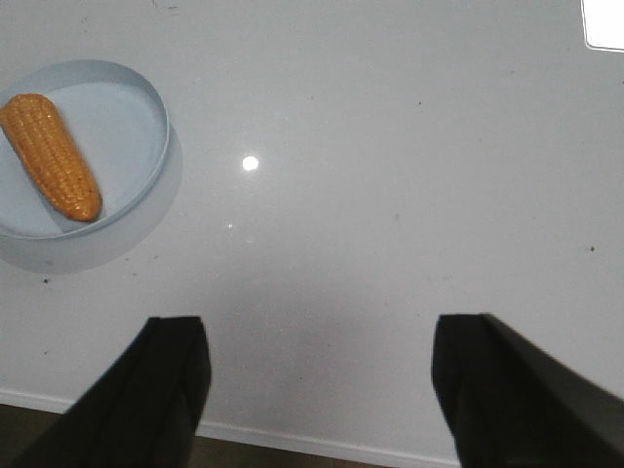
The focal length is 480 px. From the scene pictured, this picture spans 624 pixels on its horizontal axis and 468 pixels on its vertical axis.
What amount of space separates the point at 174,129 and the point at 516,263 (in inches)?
12.33

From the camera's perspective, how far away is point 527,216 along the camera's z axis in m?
0.387

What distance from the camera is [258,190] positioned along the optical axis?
0.408 meters

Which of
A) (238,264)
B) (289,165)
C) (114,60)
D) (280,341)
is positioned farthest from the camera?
(114,60)

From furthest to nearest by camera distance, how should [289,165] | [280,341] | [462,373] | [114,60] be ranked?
[114,60] > [289,165] > [280,341] > [462,373]

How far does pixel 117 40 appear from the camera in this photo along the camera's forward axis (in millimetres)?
489

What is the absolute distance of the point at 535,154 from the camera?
1.345ft

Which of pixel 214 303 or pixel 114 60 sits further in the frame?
pixel 114 60

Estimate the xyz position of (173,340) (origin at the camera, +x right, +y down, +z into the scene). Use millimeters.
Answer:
(-27, 24, 97)

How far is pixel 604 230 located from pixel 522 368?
35.3 centimetres

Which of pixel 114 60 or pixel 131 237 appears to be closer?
pixel 131 237

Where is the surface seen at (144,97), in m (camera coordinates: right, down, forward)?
(-0.154, -0.117, 0.453)

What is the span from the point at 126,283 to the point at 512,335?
0.340 metres

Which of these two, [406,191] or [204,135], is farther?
[204,135]

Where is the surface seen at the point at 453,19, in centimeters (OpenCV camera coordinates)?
(14.3, -20.1, 47.8)

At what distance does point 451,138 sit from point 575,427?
1.229 ft

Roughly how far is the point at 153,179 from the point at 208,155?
51 millimetres

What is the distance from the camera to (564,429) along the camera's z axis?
0.234ft

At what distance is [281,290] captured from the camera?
37.1 cm

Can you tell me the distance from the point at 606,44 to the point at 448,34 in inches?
5.80

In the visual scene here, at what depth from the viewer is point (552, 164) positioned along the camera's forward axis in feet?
1.332

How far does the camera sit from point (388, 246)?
0.382 meters

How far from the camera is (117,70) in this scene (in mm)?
453
